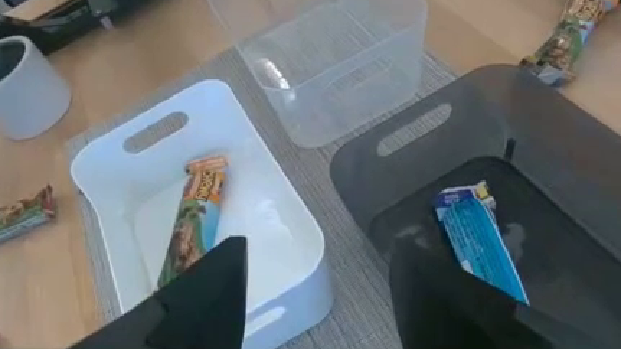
(1) Out of the point at (471, 172) and the point at (441, 54), which is closer in?
Solution: the point at (471, 172)
(2) So how far away from us is the point at (613, 43) in this picture?
Solution: approximately 401mm
(3) What's the as-the-crow-flies distance from the point at (188, 72) to the point at (316, 152)?
Solution: approximately 203mm
(4) what depth is the point at (124, 185) at
Solution: approximately 389mm
(5) distance from camera to the point at (422, 139)?
Solution: approximately 328mm
(6) How much more remote from the camera is the point at (188, 72) than the point at (316, 152)?
Solution: approximately 110mm
(7) I want to know how far the point at (422, 139) is from the point at (471, 172).
Solution: approximately 56mm
